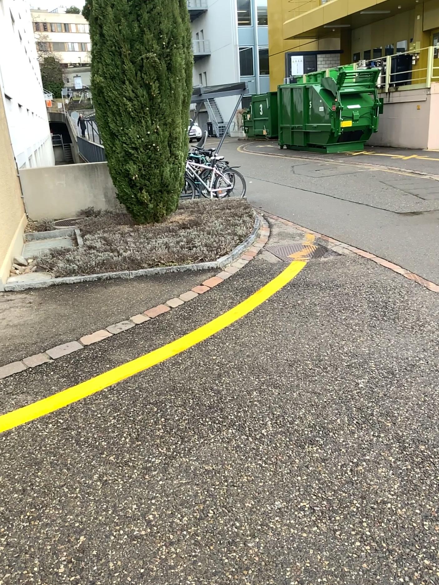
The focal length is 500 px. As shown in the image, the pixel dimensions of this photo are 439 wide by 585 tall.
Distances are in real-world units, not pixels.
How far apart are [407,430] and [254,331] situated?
1436 mm

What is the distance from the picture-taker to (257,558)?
181cm

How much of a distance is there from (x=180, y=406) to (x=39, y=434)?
2.43 feet

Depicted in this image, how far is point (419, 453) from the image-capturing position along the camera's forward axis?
2313 mm

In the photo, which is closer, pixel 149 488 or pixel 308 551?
pixel 308 551

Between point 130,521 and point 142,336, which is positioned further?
point 142,336

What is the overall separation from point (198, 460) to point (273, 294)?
225 cm

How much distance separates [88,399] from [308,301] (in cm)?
210

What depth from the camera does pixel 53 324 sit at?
12.6 feet

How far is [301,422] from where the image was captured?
2.58 metres

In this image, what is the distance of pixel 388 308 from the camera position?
4.05 meters

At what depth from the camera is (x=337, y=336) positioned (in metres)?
3.57

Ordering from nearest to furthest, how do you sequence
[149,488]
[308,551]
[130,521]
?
[308,551] → [130,521] → [149,488]

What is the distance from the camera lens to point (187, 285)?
15.2ft

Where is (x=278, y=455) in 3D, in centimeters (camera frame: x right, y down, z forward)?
(28, 77, 234)

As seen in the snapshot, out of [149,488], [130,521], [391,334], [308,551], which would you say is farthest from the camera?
[391,334]

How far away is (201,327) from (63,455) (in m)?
1.61

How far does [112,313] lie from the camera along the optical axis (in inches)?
160

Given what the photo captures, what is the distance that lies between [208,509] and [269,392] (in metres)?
0.96

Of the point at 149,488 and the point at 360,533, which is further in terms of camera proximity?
the point at 149,488

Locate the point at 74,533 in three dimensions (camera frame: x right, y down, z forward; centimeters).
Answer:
(-56, 93, 194)

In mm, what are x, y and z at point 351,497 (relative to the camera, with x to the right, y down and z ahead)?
(545, 852, 2071)

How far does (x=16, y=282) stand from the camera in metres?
4.73
